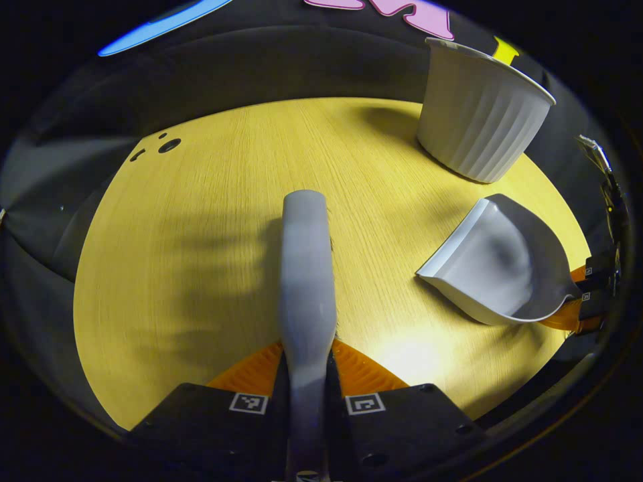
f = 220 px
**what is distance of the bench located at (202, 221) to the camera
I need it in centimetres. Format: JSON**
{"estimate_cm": 22.1}

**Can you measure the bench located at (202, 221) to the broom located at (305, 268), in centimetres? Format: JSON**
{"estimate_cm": 16.8}

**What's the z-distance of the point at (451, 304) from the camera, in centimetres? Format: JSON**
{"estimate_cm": 18.2}

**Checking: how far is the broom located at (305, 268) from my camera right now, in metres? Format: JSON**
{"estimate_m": 0.123}

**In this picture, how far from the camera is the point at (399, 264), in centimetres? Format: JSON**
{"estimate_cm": 20.4}

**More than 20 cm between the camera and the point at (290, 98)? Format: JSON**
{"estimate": true}

